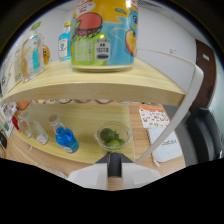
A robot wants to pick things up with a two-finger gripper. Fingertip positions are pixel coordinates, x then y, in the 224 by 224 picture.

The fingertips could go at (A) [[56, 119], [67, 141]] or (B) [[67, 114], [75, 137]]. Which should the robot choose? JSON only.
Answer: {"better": "A", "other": "slips"}

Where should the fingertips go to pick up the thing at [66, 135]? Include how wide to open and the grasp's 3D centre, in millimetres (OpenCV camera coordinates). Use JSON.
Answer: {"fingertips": [[53, 144], [67, 118]], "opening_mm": 61, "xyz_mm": [-91, 31, 133]}

